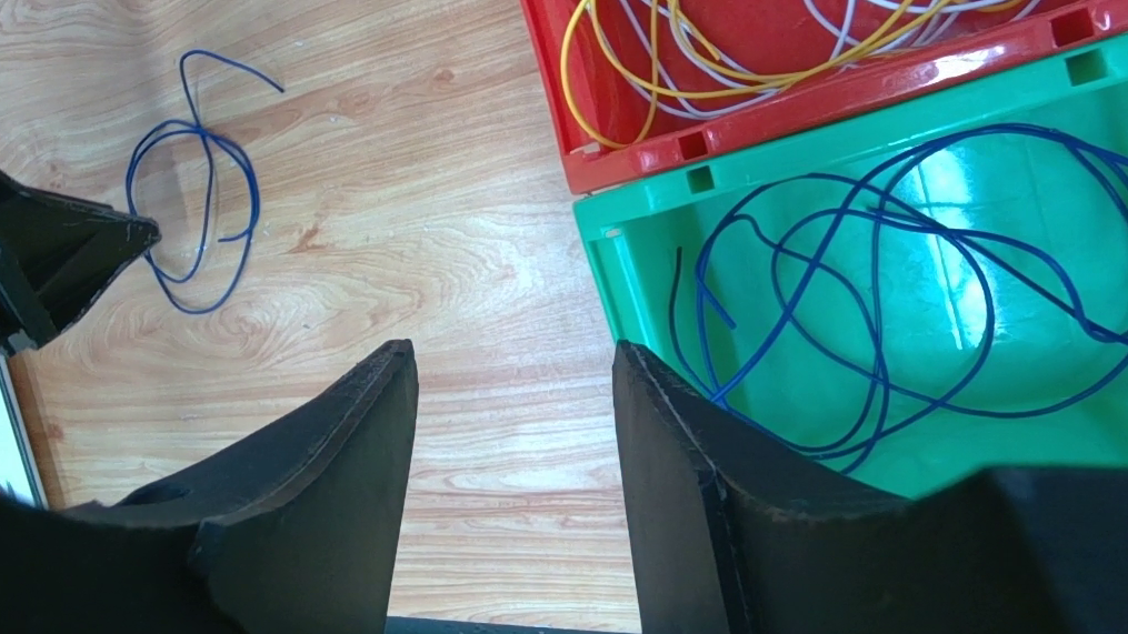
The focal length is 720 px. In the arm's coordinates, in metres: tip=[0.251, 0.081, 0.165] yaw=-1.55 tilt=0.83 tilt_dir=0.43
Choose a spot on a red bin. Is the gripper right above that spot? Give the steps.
Red bin: at (847, 89)
Spot straight below the gripper: (641, 278)
Error right in the picture: about 0.061 m
Error up in the picture: about 0.058 m
Picture right, in the arm's axes = (cos(yaw), sin(yaw)) = (cos(-1.55), sin(-1.55)) = (0.021, -1.000)
Picture up, in the arm's axes = (-sin(yaw), cos(yaw)) = (1.000, 0.021)
Move = error right * picture right + error up * picture up = 0.061 * (0.021, -1.000) + 0.058 * (1.000, 0.021) = (0.059, -0.060) m
Target = tip + move = (0.251, 0.081) + (0.059, -0.060) = (0.310, 0.021) m
Length of the move = sqrt(0.059^2 + (-0.060)^2) = 0.084 m
Lined up (within 0.02 m)? 0.084 >= 0.02, so no
